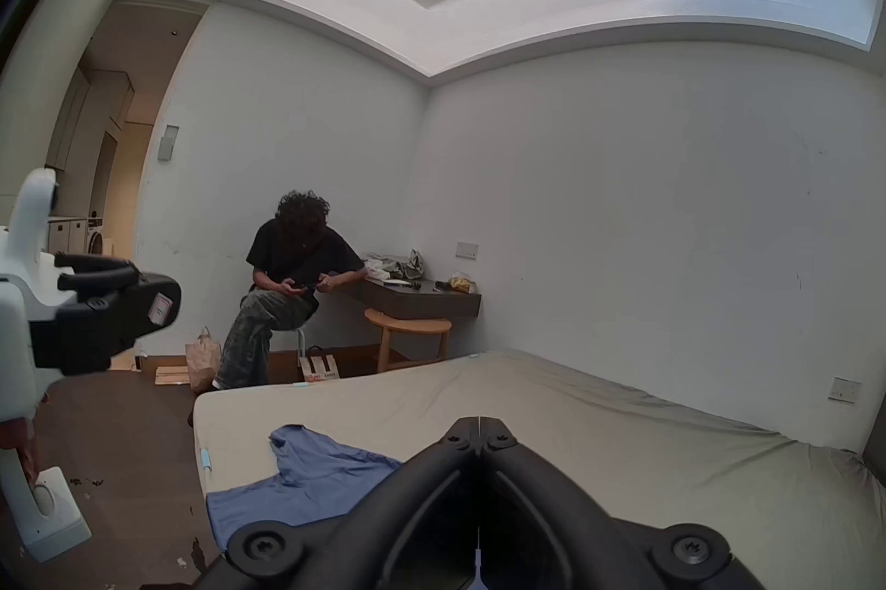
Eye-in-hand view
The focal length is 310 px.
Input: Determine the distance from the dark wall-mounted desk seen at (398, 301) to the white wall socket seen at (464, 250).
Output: ~27.1 in
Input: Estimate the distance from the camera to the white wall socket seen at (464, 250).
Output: ~78.0 in
